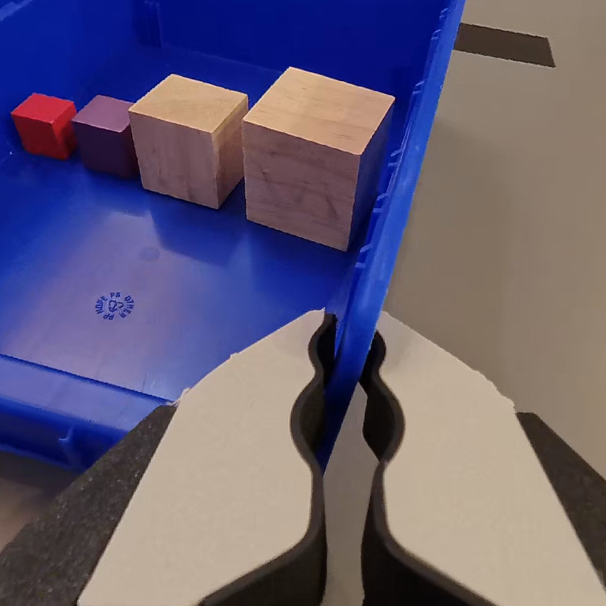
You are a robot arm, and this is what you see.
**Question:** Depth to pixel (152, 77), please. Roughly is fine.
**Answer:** 33 centimeters.

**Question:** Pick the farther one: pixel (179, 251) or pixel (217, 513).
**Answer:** Pixel (179, 251).

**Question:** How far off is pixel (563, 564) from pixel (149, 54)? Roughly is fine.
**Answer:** 36 centimeters.

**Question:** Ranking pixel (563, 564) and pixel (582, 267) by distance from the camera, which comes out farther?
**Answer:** Pixel (582, 267).

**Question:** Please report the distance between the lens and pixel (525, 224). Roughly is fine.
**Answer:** 28 centimeters.

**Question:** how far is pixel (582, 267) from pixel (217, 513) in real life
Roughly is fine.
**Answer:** 25 centimeters.

